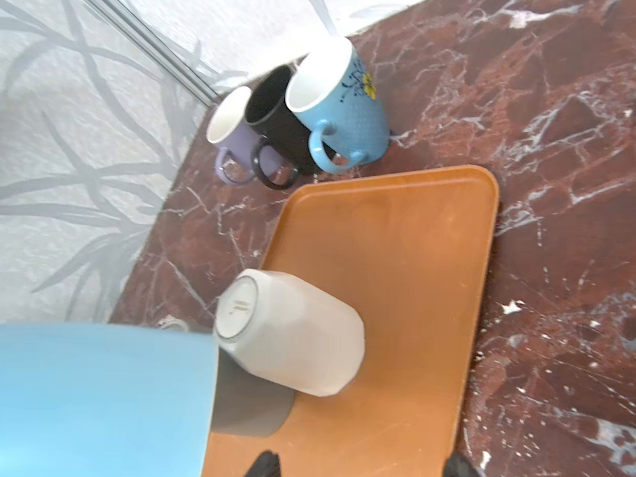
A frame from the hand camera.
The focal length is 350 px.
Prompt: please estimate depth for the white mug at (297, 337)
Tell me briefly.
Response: Close to 9.8 in.

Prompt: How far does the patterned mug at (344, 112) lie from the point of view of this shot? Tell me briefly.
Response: It's about 13.6 in away.

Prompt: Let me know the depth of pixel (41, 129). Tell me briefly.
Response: About 27.5 in.

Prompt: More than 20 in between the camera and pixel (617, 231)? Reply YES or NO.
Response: NO

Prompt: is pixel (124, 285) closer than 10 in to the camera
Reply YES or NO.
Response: NO

